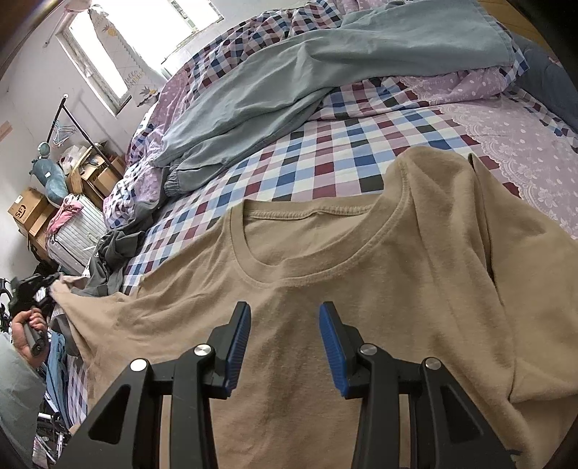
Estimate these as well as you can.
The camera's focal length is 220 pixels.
how far away is the checked bedsheet at x=325, y=154 from the camera in this shot
roughly 27.4 cm
The spot at pixel x=276, y=77 closer than the tan T-shirt at x=360, y=288?
no
What's the range from the camera to the spot at pixel x=242, y=438?
roughly 9.6 cm
closer to camera: the spot at pixel x=358, y=360 or the spot at pixel x=124, y=266?
the spot at pixel x=358, y=360
Between the spot at pixel x=114, y=179 and the checked bedsheet at x=325, y=154, how far is it?
roughly 150.4 cm
is the spot at pixel x=418, y=94 more distant from the lens than the spot at pixel x=99, y=210
no
What's the camera depth reading for the spot at pixel x=114, y=179?
roughly 110.8 cm
Give an estimate of the distance between the tan T-shirt at x=360, y=288 and the spot at pixel x=99, y=210.
roughly 161.7 cm
